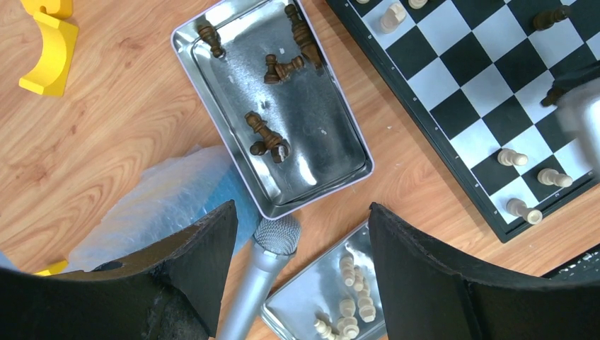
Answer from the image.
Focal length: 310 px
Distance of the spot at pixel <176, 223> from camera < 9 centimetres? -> No
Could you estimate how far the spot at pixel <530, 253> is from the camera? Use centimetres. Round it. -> 33 centimetres
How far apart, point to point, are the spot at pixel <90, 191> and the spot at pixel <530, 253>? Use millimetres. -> 497 millimetres
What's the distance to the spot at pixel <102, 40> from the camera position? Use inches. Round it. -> 12 inches
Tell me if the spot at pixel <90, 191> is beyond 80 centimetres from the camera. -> No
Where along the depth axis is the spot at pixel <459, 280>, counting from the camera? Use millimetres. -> 64 millimetres
